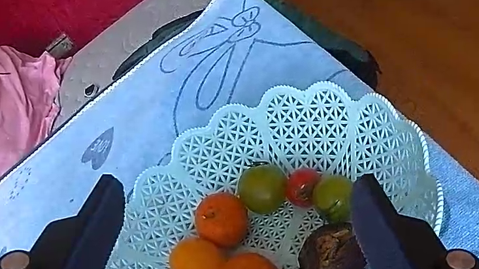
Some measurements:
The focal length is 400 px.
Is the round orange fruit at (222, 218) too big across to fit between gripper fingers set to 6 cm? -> No
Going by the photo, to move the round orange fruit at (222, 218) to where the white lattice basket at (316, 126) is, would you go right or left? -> Right
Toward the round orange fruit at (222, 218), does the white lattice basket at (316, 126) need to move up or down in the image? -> Down
